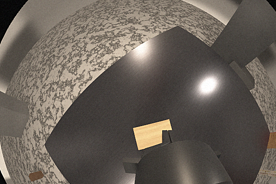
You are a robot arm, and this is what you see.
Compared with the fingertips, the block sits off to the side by 0.020 m to the left.
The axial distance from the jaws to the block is 0.047 m.
